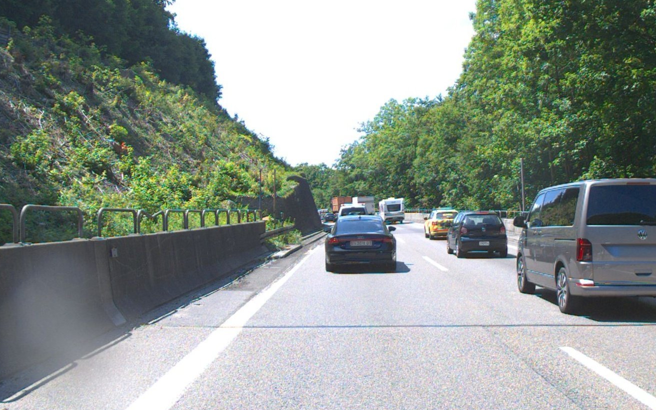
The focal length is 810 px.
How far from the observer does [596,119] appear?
125ft

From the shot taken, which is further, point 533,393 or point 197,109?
point 197,109

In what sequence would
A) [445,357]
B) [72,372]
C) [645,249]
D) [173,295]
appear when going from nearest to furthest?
[72,372] < [445,357] < [645,249] < [173,295]

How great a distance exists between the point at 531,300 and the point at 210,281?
717 centimetres

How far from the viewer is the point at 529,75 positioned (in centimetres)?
4380

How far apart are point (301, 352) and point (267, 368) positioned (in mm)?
1019

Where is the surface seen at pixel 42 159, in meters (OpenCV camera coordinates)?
(-10.62, -1.61, 30.48)

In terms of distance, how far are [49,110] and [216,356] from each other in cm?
3432

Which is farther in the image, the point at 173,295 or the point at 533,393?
the point at 173,295

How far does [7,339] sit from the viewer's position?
25.3 feet

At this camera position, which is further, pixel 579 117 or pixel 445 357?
pixel 579 117

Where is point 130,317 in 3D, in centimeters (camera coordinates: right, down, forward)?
(-275, 150, 1135)

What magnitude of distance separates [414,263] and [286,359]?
15.5 metres

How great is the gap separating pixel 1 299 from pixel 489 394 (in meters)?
4.60

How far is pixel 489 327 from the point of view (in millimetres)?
10621

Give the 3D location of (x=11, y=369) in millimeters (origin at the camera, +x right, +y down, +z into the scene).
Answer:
(-2868, 1419, 7426)

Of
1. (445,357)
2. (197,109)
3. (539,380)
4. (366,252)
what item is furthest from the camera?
(197,109)

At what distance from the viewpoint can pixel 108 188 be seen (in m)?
35.3

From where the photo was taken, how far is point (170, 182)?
40676 millimetres

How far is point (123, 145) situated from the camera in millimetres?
42481

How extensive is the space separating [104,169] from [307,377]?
30659mm

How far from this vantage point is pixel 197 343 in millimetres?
9670

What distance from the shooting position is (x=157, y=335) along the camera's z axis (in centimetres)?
1028
